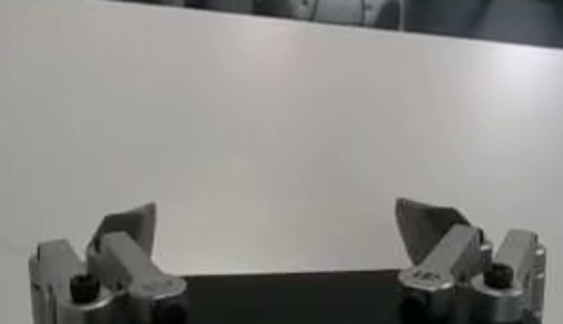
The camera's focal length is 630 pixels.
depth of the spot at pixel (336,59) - 54 cm.
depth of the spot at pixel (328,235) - 36 cm.
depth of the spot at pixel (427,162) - 43 cm.
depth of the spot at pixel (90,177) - 38 cm.
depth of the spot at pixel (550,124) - 48 cm.
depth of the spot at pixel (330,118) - 46 cm.
